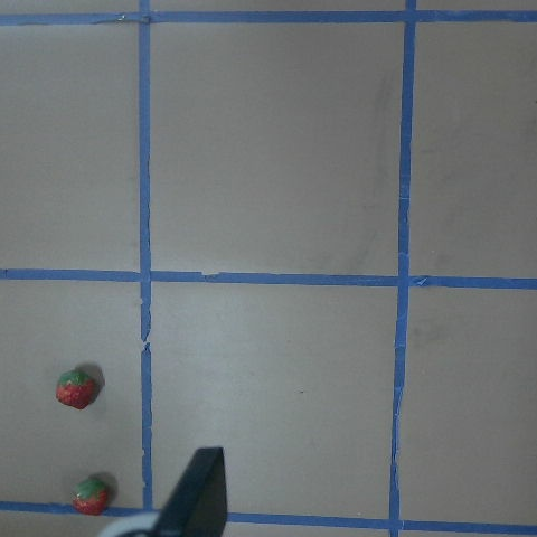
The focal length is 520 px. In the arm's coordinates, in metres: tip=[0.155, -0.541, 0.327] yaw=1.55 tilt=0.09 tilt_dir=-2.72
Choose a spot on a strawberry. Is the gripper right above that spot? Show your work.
Strawberry: at (76, 388)
Where the gripper would land: (371, 324)
Offset right in the picture ~ -0.272 m
Offset up in the picture ~ -0.054 m
Picture right, in the arm's axes = (cos(yaw), sin(yaw)) = (cos(1.55), sin(1.55)) = (0.021, 1.000)
Picture up, in the arm's axes = (-sin(yaw), cos(yaw)) = (-1.000, 0.021)
Move = offset right * picture right + offset up * picture up = -0.272 * (0.021, 1.000) + (-0.054) * (-1.000, 0.021) = (0.048, -0.273) m
Target = tip + move = (0.155, -0.541) + (0.048, -0.273) = (0.203, -0.814) m
Distance to move = sqrt(0.048**2 + (-0.273)**2) = 0.277 m
Lined up (within 0.02 m)? 0.277 >= 0.02, so no
